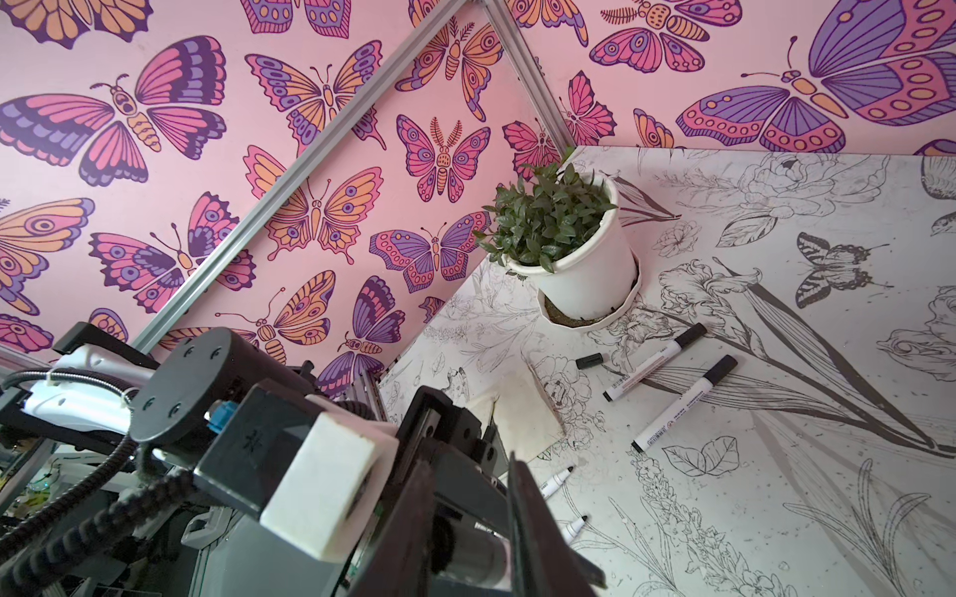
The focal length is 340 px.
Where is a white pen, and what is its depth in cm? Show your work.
Location: (695, 330)
Opposite edges: (606, 398), (703, 326)
Apparent size = sqrt((703 - 606)^2 + (398 - 326)^2) = 121 px
Physical size ≈ 13.8 cm
Depth = focal length * physical size / apparent size = 340 * 13.8 / 121 = 38.8 cm
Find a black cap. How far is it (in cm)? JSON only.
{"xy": [728, 361], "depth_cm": 35.8}
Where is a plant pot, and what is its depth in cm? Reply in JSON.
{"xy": [589, 284], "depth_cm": 45.0}
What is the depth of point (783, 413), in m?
0.316
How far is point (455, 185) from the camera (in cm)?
77.0
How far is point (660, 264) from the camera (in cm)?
48.5
